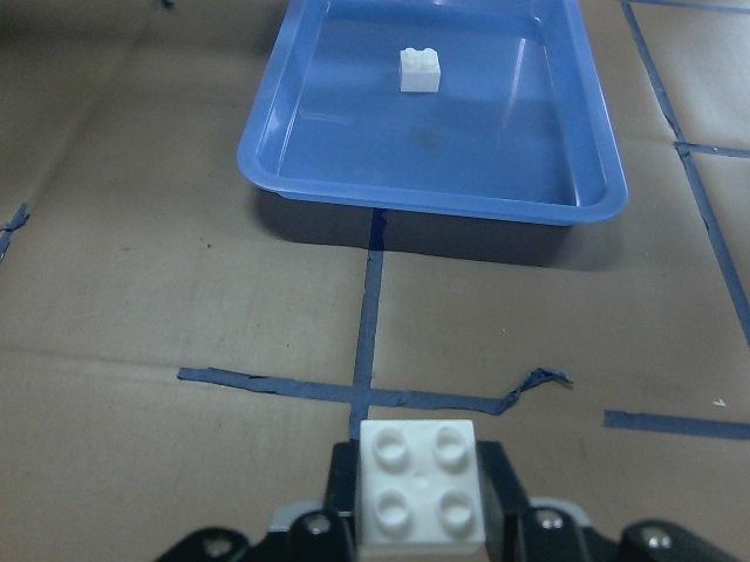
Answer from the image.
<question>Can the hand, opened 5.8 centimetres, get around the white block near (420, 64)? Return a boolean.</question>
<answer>true</answer>
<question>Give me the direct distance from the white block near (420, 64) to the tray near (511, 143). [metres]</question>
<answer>0.103 metres</answer>
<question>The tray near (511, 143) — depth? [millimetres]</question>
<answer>433 millimetres</answer>
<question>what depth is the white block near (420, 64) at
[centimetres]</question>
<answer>45.4 centimetres</answer>
